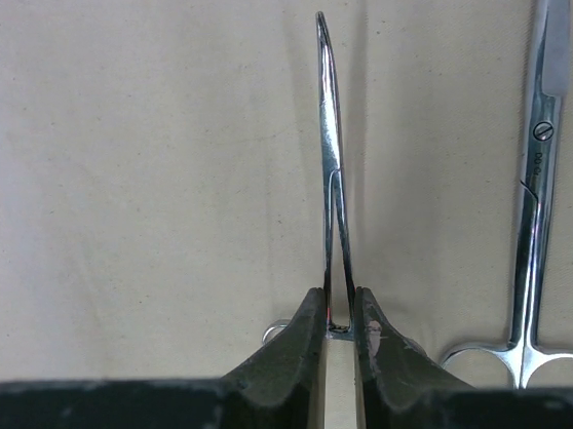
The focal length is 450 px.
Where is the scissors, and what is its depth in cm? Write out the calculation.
Pixel: (329, 98)
Endpoints: (333, 53), (340, 338)
Span in the image = √((340 − 333)² + (338 − 53)²) = 285 px
Real span ≈ 9.5 cm
Distance = focal length × real span ÷ span in the image = 450 × 9.5 ÷ 285 = 15.0 cm
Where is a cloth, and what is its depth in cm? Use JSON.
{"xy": [114, 181], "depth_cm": 16.3}
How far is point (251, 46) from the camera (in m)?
0.14
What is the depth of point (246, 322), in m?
0.17
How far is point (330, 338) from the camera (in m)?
0.16
